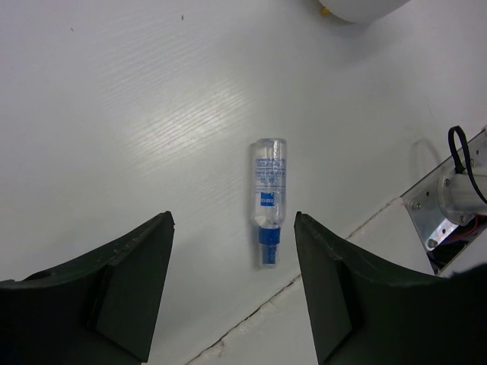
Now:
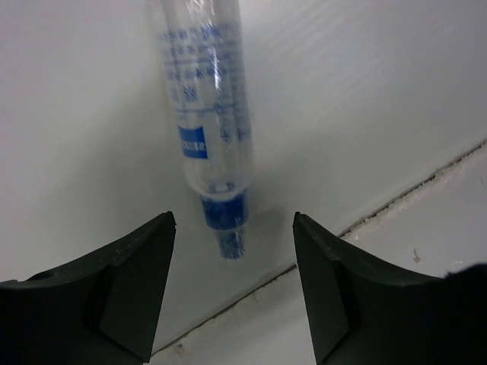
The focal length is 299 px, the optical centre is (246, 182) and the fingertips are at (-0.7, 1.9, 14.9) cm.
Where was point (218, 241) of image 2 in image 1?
[262, 252]
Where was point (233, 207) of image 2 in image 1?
[274, 233]
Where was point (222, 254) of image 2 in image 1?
[263, 261]
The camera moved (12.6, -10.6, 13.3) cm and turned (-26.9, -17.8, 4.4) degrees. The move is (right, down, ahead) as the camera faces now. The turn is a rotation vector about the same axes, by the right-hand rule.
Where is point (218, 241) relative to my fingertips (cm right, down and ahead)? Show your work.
Same point in image 1: (262, 252)
Lens distortion: small
With the camera's turn undone = (262, 252) rotated by (26.9, 17.8, -4.4) degrees = (362, 102)
Shift in x = 362 - 218 = 144 px
Pixels from centre = 362 - 246 = 116 px
Depth = (focal length * move right - pixels from centre * move ahead) / shift = (299 * 12.6 - 116 * 13.3) / 144 = (3767.4 - 1542.8) / 144 = 2224.6 / 144 = 15.4 cm
Right of the camera = (x - centre x) * depth / focal length = (218 - 246) * 15.4 / 299 = -1.4 cm
Down from the camera = (y - centre y) * depth / focal length = (241 - 182) * 15.4 / 299 = 3.0 cm
Offset = (right, down, depth) - fingertips = (-1.4, 3.0, 15.4) - (-0.7, 1.9, 14.9) = (-0.7, 1.1, 0.5) cm
Between the fingers? maybe
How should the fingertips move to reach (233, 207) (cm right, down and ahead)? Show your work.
Same point in image 1: (274, 233)
Lens distortion: small
With the camera's turn undone = (274, 233) rotated by (26.9, 17.8, -4.4) degrees = (377, 80)
Shift in x = 377 - 233 = 144 px
Pixels from centre = 377 - 246 = 131 px
Depth = (focal length * move right - pixels from centre * move ahead) / shift = (299 * 12.6 - 131 * 13.3) / 144 = (3767.4 - 1742.3) / 144 = 2025.1 / 144 = 14.1 cm
Right of the camera = (x - centre x) * depth / focal length = (233 - 246) * 14.1 / 299 = -0.6 cm
Down from the camera = (y - centre y) * depth / focal length = (207 - 182) * 14.1 / 299 = 1.2 cm
Offset = (right, down, depth) - fingertips = (-0.6, 1.2, 14.1) - (-0.7, 1.9, 14.9) = (0.1, -0.7, -0.8) cm
Between the fingers? maybe
